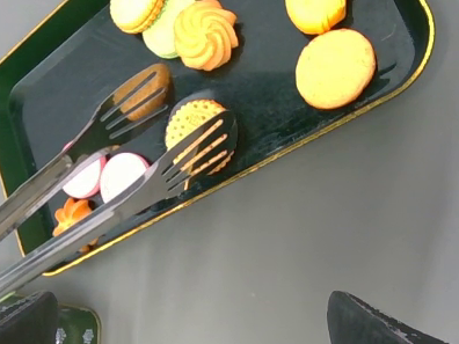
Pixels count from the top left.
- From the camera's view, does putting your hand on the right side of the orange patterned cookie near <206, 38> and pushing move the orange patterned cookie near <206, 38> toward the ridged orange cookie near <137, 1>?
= yes
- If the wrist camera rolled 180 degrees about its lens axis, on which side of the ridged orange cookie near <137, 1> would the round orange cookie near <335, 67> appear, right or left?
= left
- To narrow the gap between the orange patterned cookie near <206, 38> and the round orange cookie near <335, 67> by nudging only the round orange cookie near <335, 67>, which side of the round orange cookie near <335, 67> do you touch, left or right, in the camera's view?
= right
